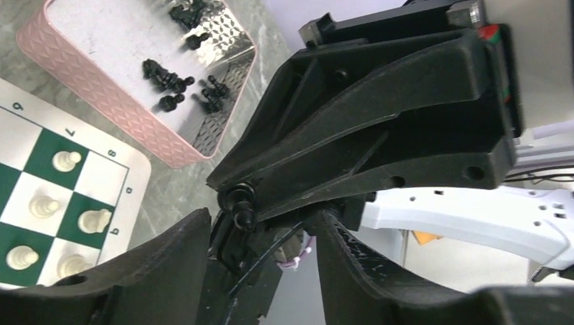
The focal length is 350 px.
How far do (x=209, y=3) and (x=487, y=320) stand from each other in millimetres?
414

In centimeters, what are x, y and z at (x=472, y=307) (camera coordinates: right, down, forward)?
(2.1, 1.7, 4.0)

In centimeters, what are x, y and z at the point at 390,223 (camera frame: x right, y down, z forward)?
(10.4, 6.2, 35.6)

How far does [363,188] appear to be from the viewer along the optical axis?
0.535 feet

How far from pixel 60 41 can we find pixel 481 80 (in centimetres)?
25.5

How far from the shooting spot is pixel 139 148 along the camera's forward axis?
323mm

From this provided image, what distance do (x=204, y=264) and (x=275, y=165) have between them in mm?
53

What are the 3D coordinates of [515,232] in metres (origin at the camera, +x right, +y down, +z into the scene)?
(0.207, 0.064, 0.319)

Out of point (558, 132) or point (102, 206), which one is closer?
point (102, 206)

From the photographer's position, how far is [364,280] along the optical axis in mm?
77

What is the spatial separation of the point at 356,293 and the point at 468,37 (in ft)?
0.294

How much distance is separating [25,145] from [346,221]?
0.914 ft

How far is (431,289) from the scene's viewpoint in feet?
0.225

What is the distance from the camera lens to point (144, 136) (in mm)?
312

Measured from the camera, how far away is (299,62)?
0.179 metres

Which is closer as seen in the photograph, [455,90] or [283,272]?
[455,90]

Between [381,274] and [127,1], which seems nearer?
[381,274]

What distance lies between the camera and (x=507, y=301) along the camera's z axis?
0.035 metres

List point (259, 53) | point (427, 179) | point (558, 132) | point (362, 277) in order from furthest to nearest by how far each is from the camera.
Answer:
point (558, 132), point (259, 53), point (427, 179), point (362, 277)

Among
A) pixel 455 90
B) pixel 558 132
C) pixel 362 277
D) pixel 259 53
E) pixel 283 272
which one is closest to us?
pixel 362 277

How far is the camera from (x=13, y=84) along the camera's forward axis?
247 mm

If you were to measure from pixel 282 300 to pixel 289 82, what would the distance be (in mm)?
351

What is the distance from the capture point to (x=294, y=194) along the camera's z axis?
16.7 cm
